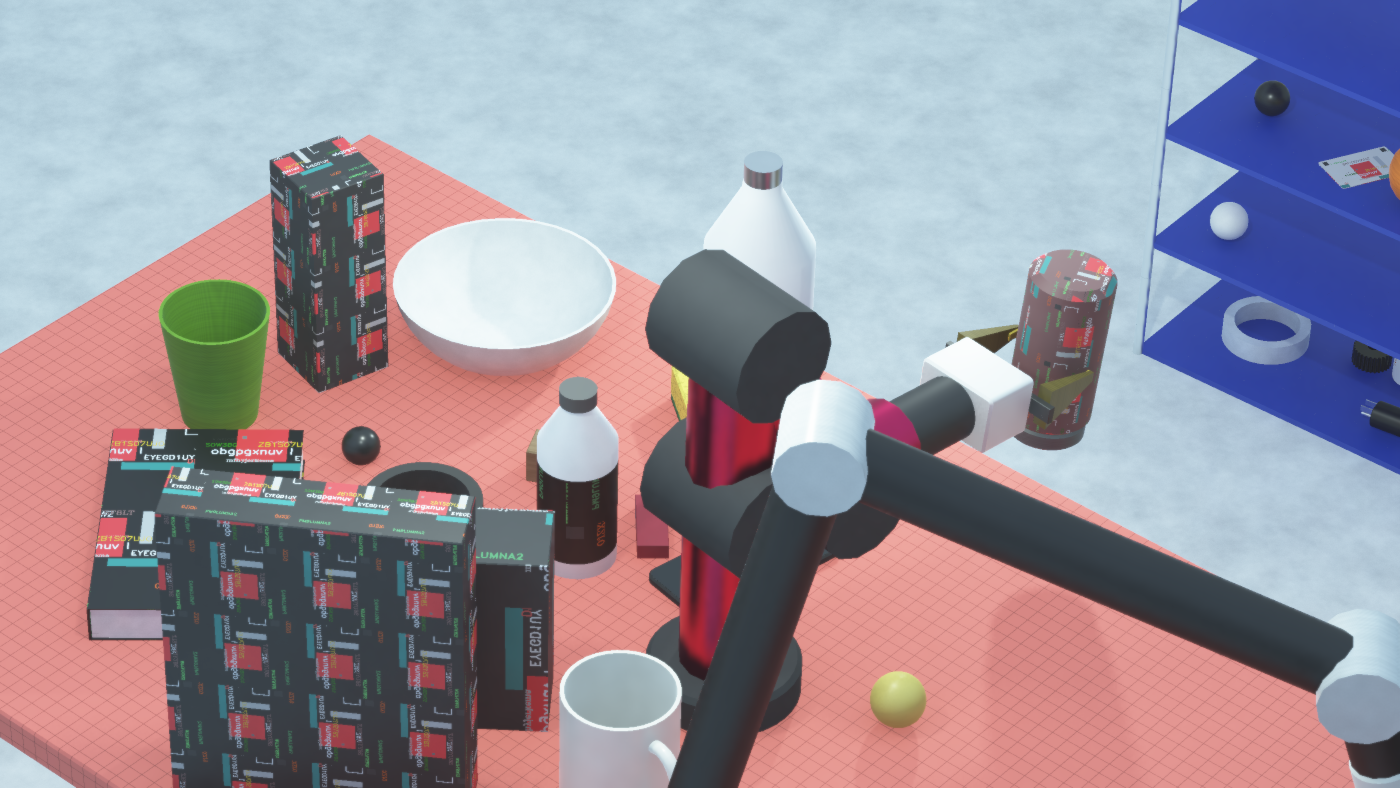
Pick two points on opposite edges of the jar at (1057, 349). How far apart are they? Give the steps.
Physical span: about 6.8 cm
Opposite edges: (1016, 341), (1102, 358)
Span in the image = sqrt((1102 - 1016)^2 + (358 - 341)^2) = 88 px
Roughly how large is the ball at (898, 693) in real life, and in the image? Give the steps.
Physical span: about 4.2 cm
Opposite edges: (898, 671), (898, 727)
Span in the image = 727 - 671 = 56 px
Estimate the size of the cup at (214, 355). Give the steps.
Physical span: about 12.3 cm
Opposite edges: (214, 279), (214, 428)
Span in the image = 428 - 279 = 149 px
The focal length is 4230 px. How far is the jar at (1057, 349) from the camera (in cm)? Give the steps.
Depth = focal length * physical span / span in the image = 4230 * 6.8 / 88 = 326.9 cm
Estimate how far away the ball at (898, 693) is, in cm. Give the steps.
Depth = focal length * physical span / span in the image = 4230 * 4.2 / 56 = 317.2 cm
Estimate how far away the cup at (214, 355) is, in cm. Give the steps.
Depth = focal length * physical span / span in the image = 4230 * 12.3 / 149 = 349.2 cm
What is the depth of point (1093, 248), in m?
5.010
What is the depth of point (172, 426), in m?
3.481
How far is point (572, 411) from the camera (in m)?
3.259
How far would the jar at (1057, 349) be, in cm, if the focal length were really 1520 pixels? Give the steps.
Depth = focal length * physical span / span in the image = 1520 * 6.8 / 88 = 117.5 cm
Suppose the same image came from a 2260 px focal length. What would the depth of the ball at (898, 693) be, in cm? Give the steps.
Depth = focal length * physical span / span in the image = 2260 * 4.2 / 56 = 169.5 cm
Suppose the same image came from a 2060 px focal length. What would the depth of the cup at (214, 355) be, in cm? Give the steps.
Depth = focal length * physical span / span in the image = 2060 * 12.3 / 149 = 170.1 cm
